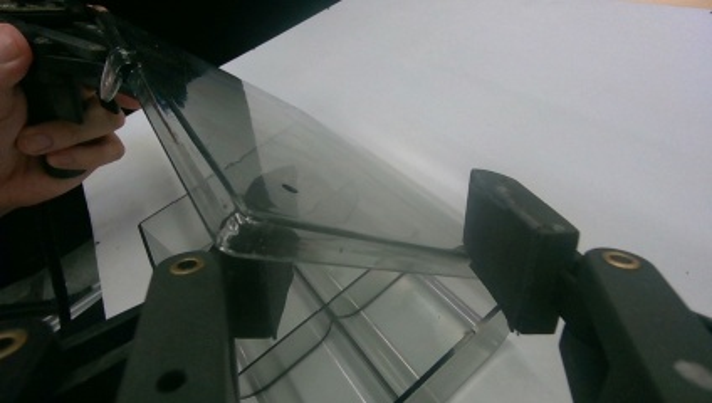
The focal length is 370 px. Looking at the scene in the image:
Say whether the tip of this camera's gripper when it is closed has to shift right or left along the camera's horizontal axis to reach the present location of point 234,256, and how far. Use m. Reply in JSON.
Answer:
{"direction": "left", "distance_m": 0.034}

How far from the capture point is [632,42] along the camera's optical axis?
0.290 meters

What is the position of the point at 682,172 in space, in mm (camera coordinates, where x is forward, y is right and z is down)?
(202, 182, -16)

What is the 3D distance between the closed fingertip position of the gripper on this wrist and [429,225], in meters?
0.108

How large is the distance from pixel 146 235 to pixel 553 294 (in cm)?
21.7

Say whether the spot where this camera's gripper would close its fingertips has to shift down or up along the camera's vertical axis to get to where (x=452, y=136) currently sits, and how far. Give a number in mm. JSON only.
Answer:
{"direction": "up", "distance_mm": 54}

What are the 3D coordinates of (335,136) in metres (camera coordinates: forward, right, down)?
(0.304, -0.017, -0.053)

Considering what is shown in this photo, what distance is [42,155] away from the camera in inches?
9.74

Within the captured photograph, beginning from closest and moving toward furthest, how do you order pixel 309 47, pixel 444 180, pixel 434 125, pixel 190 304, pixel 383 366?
pixel 190 304 < pixel 383 366 < pixel 444 180 < pixel 434 125 < pixel 309 47

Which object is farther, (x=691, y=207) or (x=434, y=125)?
(x=434, y=125)

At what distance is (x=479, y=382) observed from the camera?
0.519 feet

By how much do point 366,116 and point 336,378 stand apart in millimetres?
214

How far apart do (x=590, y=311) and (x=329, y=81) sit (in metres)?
0.344

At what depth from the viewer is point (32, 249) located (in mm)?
1139

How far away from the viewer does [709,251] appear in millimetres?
171

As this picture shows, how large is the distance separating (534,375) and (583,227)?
8.6 centimetres

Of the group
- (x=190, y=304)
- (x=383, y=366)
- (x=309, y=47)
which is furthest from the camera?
(x=309, y=47)

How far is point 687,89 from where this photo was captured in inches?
9.52

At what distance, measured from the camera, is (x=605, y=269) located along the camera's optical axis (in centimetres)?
6.9

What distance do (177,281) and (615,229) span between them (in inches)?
8.21

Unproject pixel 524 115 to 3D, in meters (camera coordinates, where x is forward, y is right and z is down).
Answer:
(0.266, 0.124, -0.063)

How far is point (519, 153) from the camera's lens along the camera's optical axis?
0.243 meters

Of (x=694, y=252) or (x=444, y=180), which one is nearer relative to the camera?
(x=694, y=252)

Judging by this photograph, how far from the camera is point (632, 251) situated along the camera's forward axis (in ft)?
0.589

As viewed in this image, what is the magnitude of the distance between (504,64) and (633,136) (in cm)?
12.7

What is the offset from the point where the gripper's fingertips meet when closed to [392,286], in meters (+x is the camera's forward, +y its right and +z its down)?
(0.086, 0.011, 0.040)

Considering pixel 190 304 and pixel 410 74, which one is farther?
pixel 410 74
